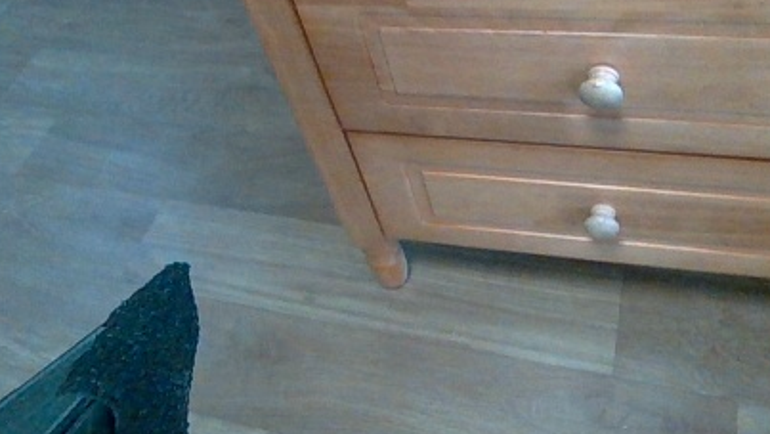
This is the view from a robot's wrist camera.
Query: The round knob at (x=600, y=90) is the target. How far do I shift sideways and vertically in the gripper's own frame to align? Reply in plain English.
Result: Shift 8.8 centimeters right and 13.3 centimeters down.
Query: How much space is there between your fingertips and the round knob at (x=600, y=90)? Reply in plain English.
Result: 34.6 centimeters, roughly.
